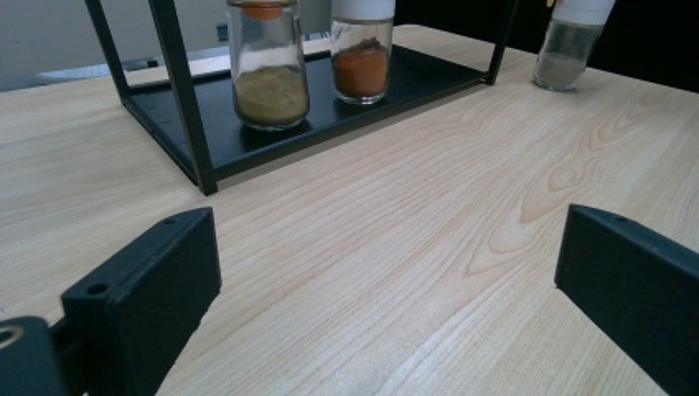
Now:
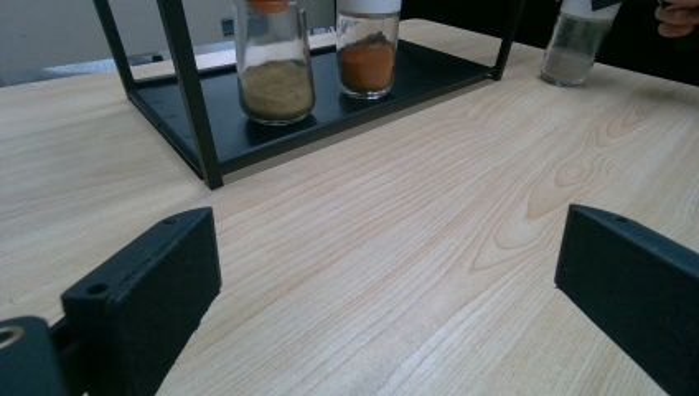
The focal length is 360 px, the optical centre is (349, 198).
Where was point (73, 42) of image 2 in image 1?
[67, 47]
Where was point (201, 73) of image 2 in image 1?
[196, 79]
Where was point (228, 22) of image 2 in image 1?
[223, 27]
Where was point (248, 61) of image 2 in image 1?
[242, 67]
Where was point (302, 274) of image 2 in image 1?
[297, 280]
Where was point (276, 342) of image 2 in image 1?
[270, 348]
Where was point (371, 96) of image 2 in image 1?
[366, 101]
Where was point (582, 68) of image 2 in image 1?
[574, 73]
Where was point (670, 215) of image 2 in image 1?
[661, 218]
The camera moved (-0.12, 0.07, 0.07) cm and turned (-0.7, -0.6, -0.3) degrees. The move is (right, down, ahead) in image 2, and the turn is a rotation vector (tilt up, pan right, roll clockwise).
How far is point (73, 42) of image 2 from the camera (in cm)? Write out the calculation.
Match in image 1: (67, 47)
Lens distortion: small
With the camera's turn undone = (67, 47) rotated by (0.7, 0.6, 0.3) degrees = (72, 42)
Shift in x = 72 − 73 = -1 px, too small to triangulate
Estimated depth ≈ 123.3 cm
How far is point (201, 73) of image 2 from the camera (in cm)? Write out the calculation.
Match in image 1: (196, 79)
Lens distortion: small
With the camera's turn undone = (196, 79) rotated by (0.7, 0.6, 0.3) degrees = (200, 74)
Shift in x = 200 − 201 = -1 px, too small to triangulate
Estimated depth ≈ 40.5 cm
